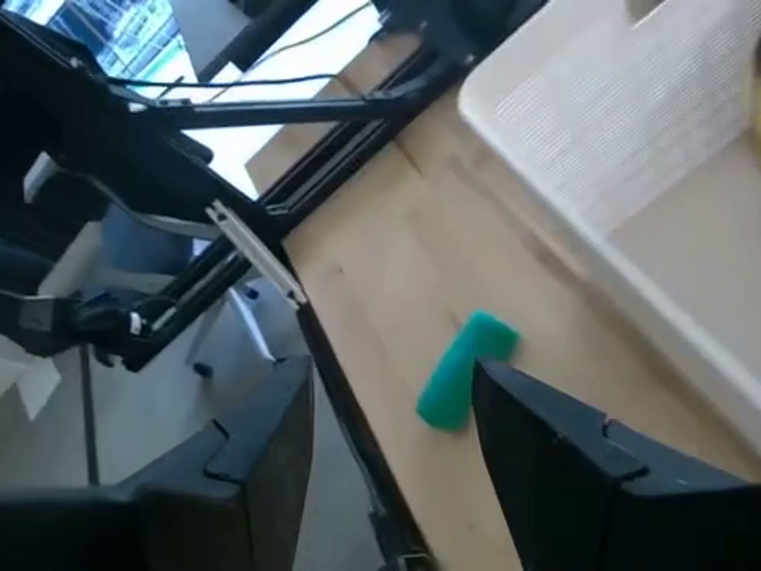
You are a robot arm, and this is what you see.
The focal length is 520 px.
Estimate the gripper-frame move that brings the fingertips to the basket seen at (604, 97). Right: 0.143 m, then up: 0.054 m, then forward: 0.243 m
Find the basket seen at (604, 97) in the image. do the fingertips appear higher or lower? Lower
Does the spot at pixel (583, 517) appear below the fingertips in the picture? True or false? True
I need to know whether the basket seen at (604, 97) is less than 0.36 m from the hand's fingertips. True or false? True
